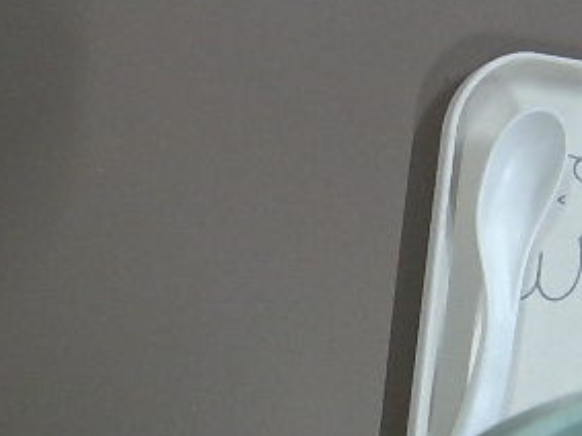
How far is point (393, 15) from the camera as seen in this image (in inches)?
14.77

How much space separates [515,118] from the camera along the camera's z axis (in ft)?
1.226

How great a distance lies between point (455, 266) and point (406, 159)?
0.048m

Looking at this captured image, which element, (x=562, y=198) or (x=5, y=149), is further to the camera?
(x=562, y=198)

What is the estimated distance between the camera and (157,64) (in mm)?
339

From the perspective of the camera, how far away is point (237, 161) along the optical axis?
354 millimetres

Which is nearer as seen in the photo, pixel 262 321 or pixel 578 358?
pixel 262 321

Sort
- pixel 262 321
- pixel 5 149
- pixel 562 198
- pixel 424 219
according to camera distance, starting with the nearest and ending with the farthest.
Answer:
pixel 5 149 → pixel 262 321 → pixel 424 219 → pixel 562 198

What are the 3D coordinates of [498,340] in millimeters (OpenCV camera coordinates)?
(82, 49, 383)

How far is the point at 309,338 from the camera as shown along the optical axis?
1.217ft

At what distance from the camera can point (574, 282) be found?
16.48 inches

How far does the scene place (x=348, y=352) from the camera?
378 mm

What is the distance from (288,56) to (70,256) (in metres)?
0.109

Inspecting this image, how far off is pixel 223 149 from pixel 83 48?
2.42 inches

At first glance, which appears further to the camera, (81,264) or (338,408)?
(338,408)

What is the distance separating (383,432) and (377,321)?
1.82 inches

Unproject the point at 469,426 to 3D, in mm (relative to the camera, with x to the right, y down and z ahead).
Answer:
(71, 83, 383)

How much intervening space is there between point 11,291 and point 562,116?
236 mm

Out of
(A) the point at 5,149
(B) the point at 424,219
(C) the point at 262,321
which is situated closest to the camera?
(A) the point at 5,149

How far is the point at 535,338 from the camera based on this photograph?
41.3cm

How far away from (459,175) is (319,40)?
0.078 metres

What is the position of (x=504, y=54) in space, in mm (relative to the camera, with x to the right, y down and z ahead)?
(86, -66, 396)

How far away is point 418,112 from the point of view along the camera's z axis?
15.06 inches
